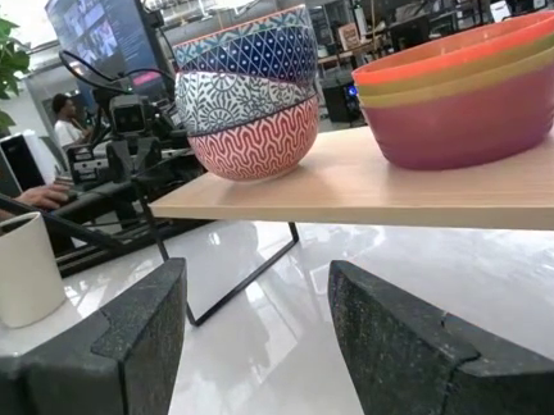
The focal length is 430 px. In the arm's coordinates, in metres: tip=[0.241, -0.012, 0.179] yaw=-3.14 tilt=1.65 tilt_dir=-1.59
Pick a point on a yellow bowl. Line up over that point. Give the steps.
Yellow bowl: at (527, 64)
Spot straight below the gripper: below the image
Gap right in the image ≈ 0.156 m
Gap up in the image ≈ 0.130 m
Image right, in the arm's axes = (cos(yaw), sin(yaw)) = (cos(-3.14), sin(-3.14)) = (-1.000, -0.002)
Image up, in the arm's axes = (-sin(yaw), cos(yaw)) = (0.002, -1.000)
Move = gap right · image right + gap up · image up = 0.156 · (-1.000, -0.002) + 0.130 · (0.002, -1.000) = (-0.156, -0.130) m
New position = tip + move = (0.241, -0.012) + (-0.156, -0.130) = (0.085, -0.142) m
Length of the move = √((-0.156)² + (-0.130)²) = 0.203 m
Lined up already (within 0.02 m)? 0.203 ≥ 0.02, so no
